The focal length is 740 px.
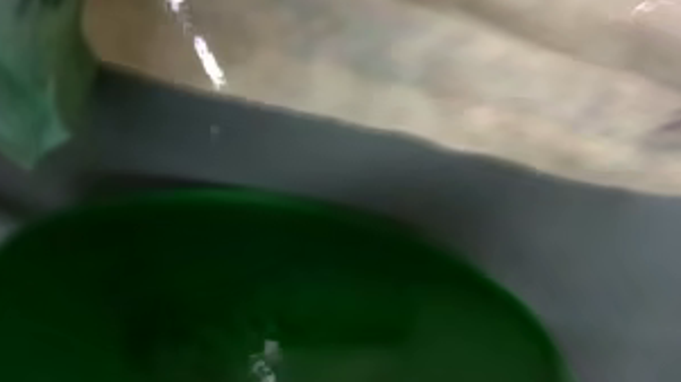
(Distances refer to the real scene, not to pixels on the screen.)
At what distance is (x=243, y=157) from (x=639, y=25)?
2.08 inches

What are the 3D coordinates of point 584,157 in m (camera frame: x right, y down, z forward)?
(0.030, -0.004, 0.097)

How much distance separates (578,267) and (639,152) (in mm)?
22

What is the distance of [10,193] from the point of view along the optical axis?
0.109 metres

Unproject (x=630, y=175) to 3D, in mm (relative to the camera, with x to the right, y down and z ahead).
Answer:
(36, -2, 99)

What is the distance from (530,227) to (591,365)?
0.085 feet

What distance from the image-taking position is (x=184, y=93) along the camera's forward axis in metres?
0.101

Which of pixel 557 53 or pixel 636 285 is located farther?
pixel 636 285

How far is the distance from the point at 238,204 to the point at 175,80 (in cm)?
2.2

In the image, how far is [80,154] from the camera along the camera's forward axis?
0.349 ft

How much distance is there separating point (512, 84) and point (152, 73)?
4.3 centimetres

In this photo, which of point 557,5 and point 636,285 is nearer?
point 557,5

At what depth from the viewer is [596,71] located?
0.282 feet

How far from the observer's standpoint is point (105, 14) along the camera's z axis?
85 millimetres

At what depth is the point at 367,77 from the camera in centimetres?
9.1

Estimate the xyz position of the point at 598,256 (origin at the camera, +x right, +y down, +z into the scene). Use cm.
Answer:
(3.7, 1.0, 11.1)

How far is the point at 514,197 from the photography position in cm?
10.7

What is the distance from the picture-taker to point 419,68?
0.090m

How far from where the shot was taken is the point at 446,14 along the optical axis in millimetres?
84
